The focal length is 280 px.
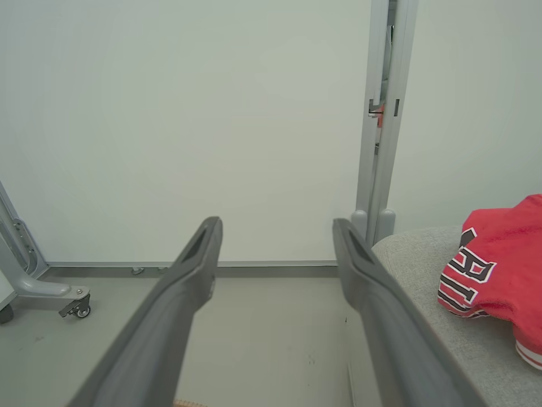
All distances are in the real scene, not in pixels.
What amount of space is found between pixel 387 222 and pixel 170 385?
0.70 metres

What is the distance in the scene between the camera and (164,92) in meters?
0.59

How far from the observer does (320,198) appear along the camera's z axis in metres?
0.68

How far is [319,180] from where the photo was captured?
663 mm

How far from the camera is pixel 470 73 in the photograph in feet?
1.77

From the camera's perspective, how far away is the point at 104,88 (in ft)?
1.94

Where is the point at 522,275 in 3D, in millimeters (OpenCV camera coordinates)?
(208, 59, 224)

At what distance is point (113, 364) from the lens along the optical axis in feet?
0.18

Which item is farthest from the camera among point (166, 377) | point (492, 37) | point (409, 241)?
point (492, 37)

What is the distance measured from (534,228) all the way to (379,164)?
0.41 metres

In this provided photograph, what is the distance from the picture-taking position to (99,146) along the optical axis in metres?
0.66

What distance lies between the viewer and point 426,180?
0.65 meters

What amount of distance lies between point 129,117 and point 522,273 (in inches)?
27.91

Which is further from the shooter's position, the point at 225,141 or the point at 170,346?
the point at 225,141

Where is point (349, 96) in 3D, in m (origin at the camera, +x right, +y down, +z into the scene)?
(0.163, -0.221, 0.576)

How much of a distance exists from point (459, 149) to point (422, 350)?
26.89 inches

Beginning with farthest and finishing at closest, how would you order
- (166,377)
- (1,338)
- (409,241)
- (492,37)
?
1. (1,338)
2. (492,37)
3. (409,241)
4. (166,377)

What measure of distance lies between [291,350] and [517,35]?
77.9 centimetres

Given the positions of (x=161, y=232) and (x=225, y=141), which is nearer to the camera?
(x=225, y=141)

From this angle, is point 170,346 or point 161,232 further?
point 161,232

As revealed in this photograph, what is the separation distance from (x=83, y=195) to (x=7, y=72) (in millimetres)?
321

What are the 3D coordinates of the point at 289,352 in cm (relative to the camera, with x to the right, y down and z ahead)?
(4.1, 33.2, 61.4)

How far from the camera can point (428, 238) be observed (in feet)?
1.30
